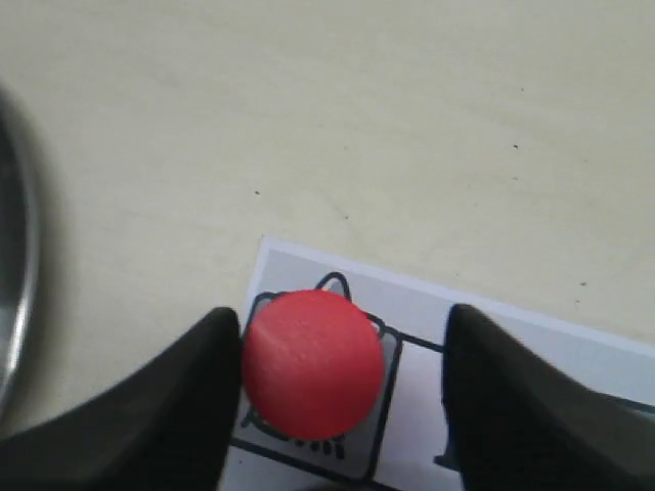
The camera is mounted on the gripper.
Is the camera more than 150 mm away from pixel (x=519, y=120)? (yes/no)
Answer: Yes
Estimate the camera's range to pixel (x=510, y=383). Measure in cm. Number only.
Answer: 8.3
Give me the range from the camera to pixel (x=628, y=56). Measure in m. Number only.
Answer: 0.204
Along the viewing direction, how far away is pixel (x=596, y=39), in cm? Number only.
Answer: 20.8
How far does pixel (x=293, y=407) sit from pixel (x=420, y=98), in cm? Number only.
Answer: 13.5
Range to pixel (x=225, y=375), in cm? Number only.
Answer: 8.4
